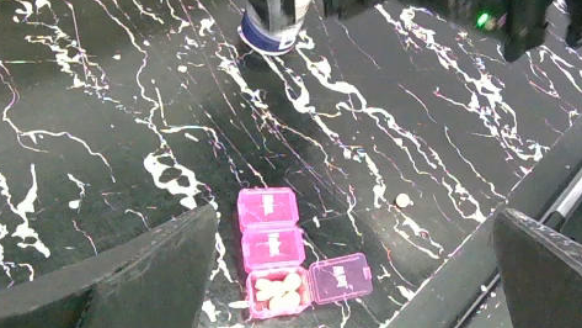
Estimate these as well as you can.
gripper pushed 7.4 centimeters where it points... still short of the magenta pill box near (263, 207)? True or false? true
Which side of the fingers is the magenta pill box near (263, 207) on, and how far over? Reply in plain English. 6.4 centimeters left, more or less.
